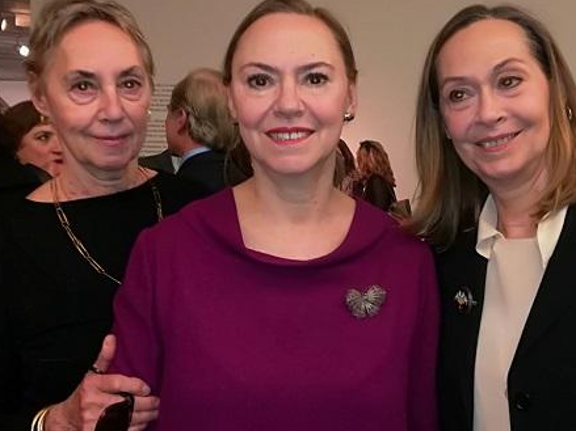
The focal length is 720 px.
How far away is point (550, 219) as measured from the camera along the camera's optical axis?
58.6 inches

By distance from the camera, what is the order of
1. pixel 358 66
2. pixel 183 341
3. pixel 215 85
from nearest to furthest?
pixel 183 341 → pixel 215 85 → pixel 358 66

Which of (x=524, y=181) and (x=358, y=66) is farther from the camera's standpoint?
(x=358, y=66)

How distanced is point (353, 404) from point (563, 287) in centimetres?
47

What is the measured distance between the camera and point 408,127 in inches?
219

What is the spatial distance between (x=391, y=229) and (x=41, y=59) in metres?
0.89

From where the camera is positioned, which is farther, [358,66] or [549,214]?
[358,66]

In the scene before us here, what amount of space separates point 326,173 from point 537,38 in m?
0.55

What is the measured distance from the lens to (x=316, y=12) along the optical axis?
4.97ft

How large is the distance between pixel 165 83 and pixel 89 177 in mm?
4076

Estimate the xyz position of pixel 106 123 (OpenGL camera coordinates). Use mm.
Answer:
(-406, 207, -1627)

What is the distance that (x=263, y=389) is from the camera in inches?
54.2

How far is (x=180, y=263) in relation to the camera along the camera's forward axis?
4.82 feet

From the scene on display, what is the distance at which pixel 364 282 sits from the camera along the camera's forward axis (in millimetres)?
1471

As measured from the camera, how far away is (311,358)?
140cm

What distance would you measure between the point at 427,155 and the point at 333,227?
377 millimetres

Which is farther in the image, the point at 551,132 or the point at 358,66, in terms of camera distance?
the point at 358,66

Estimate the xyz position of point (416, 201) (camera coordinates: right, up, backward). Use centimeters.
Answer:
(32, 4, -174)

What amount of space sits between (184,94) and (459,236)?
1809 millimetres

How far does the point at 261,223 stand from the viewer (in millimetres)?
1540

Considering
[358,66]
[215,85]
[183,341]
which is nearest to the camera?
[183,341]

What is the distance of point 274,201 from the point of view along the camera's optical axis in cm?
154

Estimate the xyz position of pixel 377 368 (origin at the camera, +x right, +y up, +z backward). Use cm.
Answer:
(18, -30, -141)
